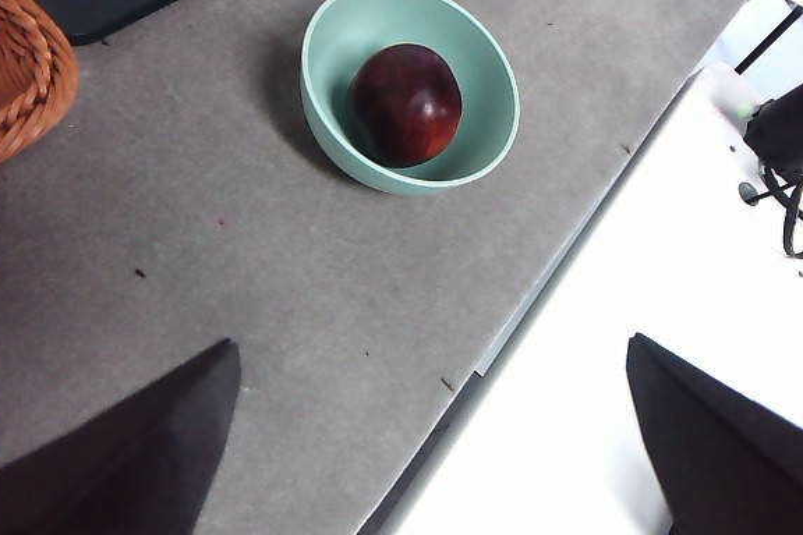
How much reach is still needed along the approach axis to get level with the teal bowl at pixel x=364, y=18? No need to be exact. Approx. 10 in.
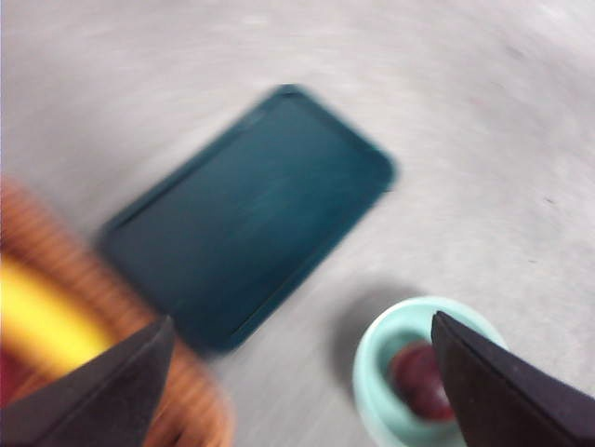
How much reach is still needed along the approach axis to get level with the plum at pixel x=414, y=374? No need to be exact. Approx. 6 in.
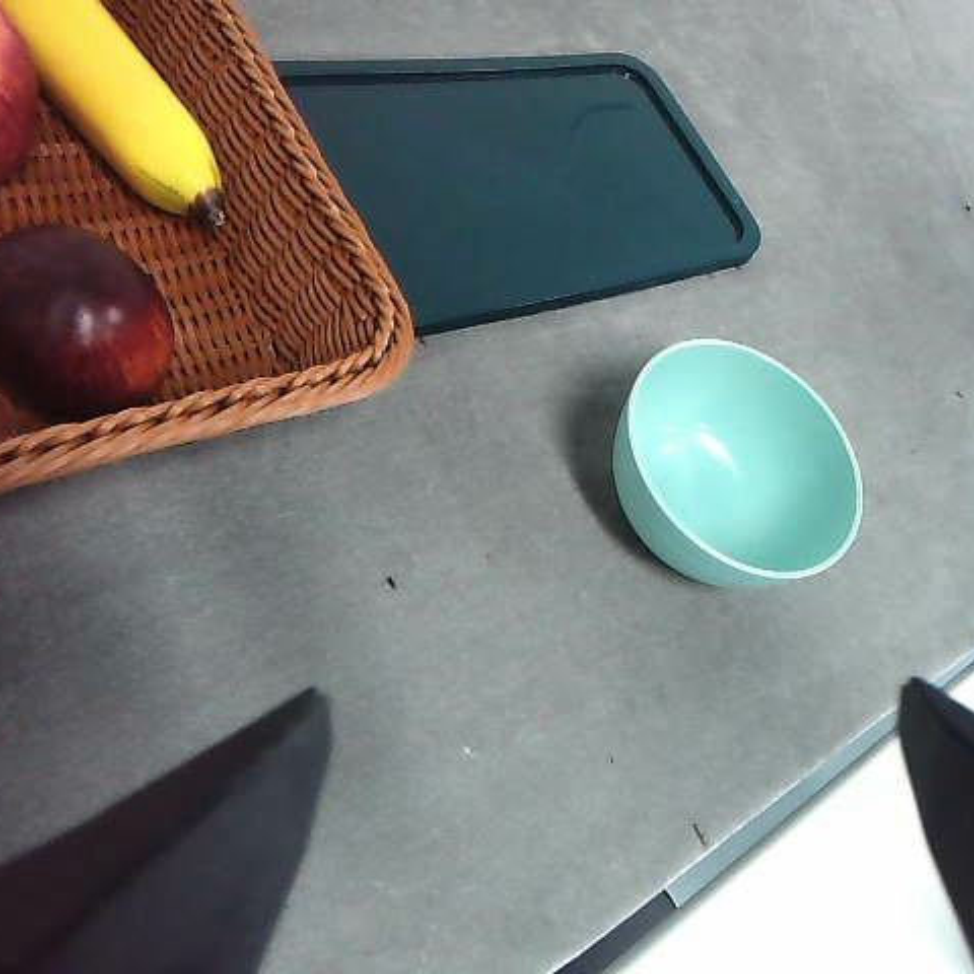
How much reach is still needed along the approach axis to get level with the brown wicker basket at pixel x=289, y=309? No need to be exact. Approx. 11 in.
